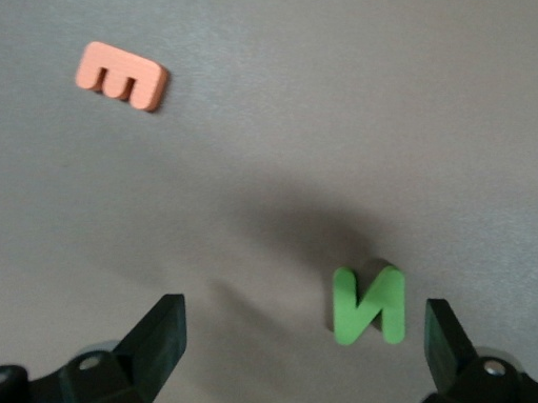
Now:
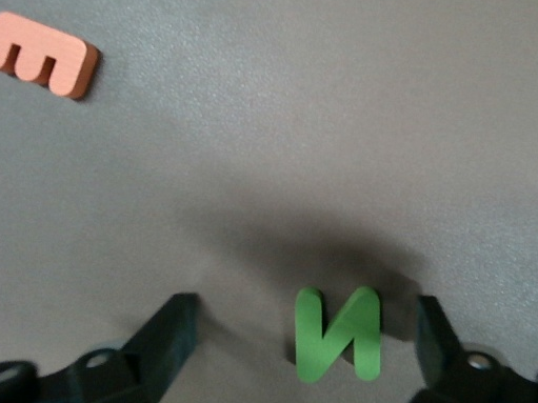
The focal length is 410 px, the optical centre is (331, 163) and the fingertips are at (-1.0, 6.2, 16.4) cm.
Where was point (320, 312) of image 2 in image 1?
[353, 286]
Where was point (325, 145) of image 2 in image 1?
[357, 147]
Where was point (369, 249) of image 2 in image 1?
[394, 235]
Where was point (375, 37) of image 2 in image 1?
[397, 55]
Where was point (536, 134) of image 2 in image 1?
[536, 136]
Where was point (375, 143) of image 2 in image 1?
[399, 145]
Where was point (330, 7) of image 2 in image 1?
[359, 31]
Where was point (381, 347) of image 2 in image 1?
[405, 317]
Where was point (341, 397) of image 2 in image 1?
[372, 358]
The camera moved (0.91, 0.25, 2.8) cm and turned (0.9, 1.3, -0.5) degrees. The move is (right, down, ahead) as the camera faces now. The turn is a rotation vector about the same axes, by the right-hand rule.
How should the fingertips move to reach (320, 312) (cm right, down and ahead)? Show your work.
Same point in image 1: (353, 286)
Lens distortion: small
Corrected for the turn = (353, 286) rotated by (-0.9, -1.3, 0.5) degrees = (343, 293)
Parallax in x = 343 − 320 = 23 px
Pixels from centre = 343 − 331 = 12 px
Depth = (focal length × move right − pixels from centre × move ahead) / parallax = (410 × 0.91 − 12 × 2.8) / 23 = (373.1 − 33.6) / 23 = 339.5 / 23 = 14.8 cm
Right of the camera = (x − centre x) × depth / focal length = (320 − 331) × 14.8 / 410 = -0.4 cm
Down from the camera = (y − centre y) × depth / focal length = (312 − 163) × 14.8 / 410 = 5.4 cm
Offset = (right, down, depth) − fingertips = (-0.4, 5.4, 14.8) − (-1.0, 6.2, 16.4) = (0.6, -0.8, -1.6) cm
Between the fingers? yes
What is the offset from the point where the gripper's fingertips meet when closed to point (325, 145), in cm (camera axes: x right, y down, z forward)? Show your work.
Same point in image 1: (357, 147)
Lens distortion: small
Corrected for the turn = (357, 147) rotated by (-0.9, -1.3, 0.5) degrees = (348, 154)
Parallax in x = 348 − 325 = 23 px
Pixels from centre = 348 − 331 = 17 px
Depth = (focal length × move right − pixels from centre × move ahead) / parallax = (410 × 0.91 − 17 × 2.8) / 23 = (373.1 − 47.6) / 23 = 325.5 / 23 = 14.2 cm
Right of the camera = (x − centre x) × depth / focal length = (325 − 331) × 14.2 / 410 = -0.2 cm
Down from the camera = (y − centre y) × depth / focal length = (145 − 163) × 14.2 / 410 = -0.6 cm
Offset = (right, down, depth) − fingertips = (-0.2, -0.6, 14.2) − (-1.0, 6.2, 16.4) = (0.8, -6.8, -2.2) cm
Between the fingers? no
